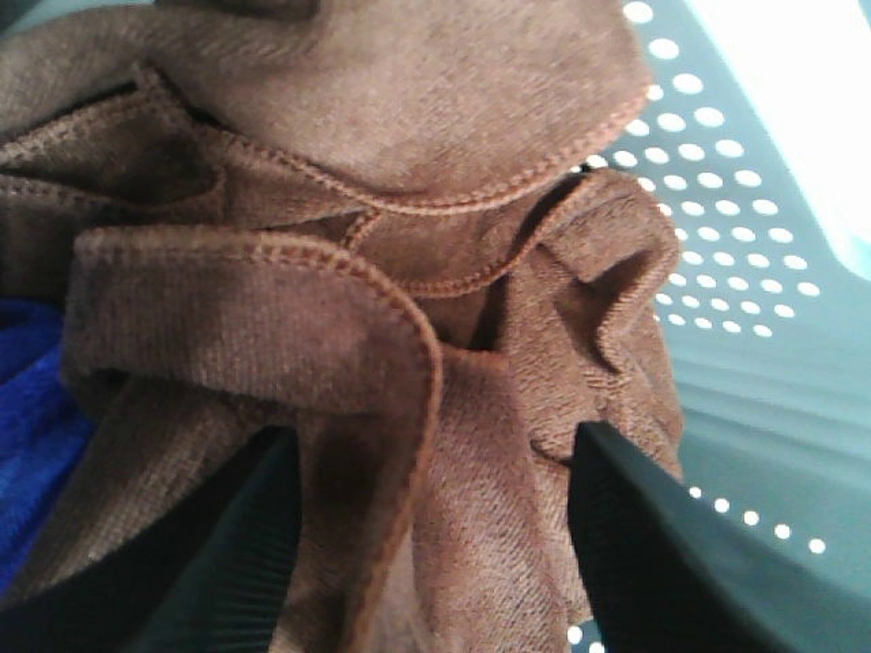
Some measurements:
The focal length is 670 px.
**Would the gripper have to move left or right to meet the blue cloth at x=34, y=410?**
Left, that's it.

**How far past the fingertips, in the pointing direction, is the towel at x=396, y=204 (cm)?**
Looks like 4.1 centimeters.

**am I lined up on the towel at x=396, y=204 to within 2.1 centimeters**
No

